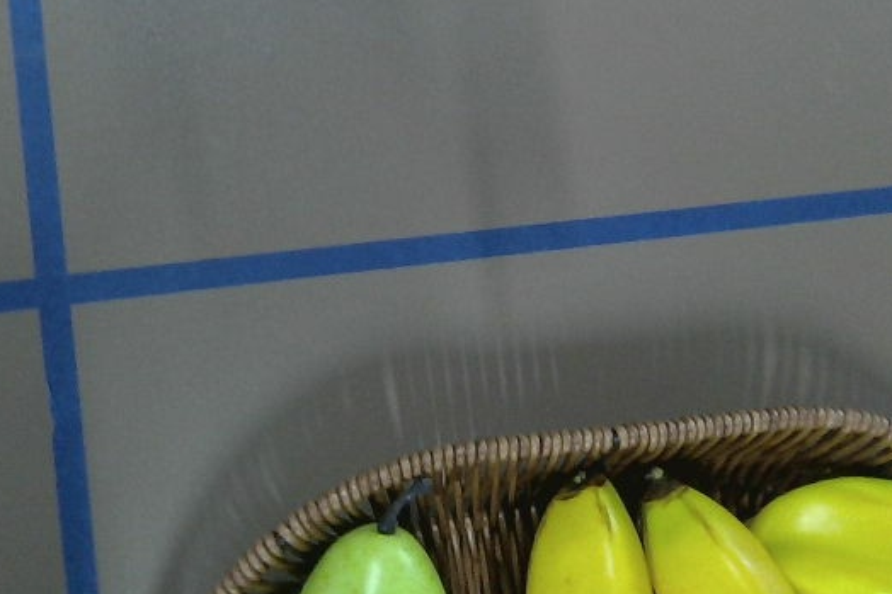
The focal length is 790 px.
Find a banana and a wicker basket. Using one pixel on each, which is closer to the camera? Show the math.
Banana: at (591, 593), depth ≈ 21.1 cm
Wicker basket: at (496, 484), depth ≈ 24.9 cm
Compare the depths: 21.1 < 24.9
Closer: banana
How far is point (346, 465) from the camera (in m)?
0.268
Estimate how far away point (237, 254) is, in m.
0.263
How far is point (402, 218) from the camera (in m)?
0.270
